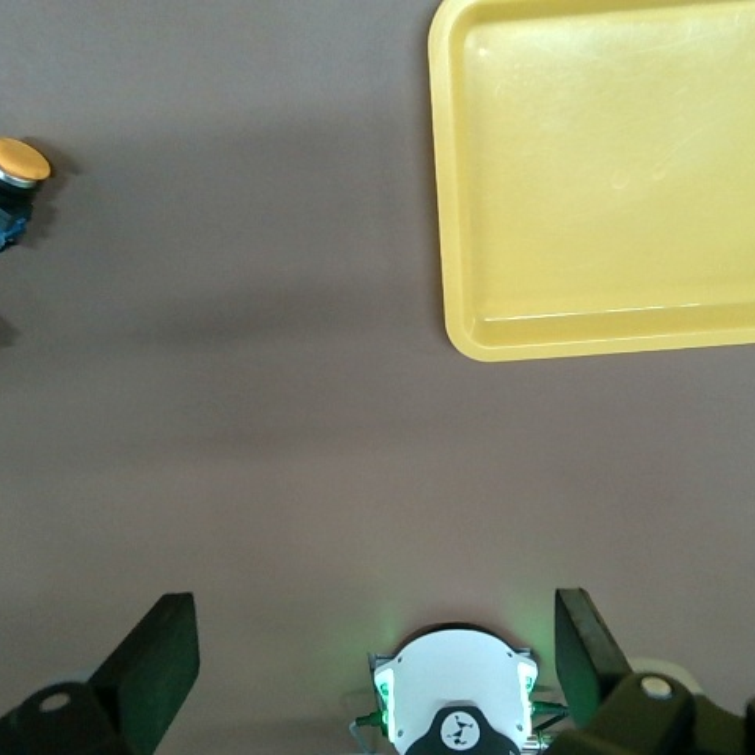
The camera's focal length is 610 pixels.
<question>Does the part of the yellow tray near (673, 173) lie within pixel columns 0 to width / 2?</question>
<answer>no</answer>
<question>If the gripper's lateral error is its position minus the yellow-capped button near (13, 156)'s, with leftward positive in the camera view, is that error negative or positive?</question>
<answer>negative</answer>
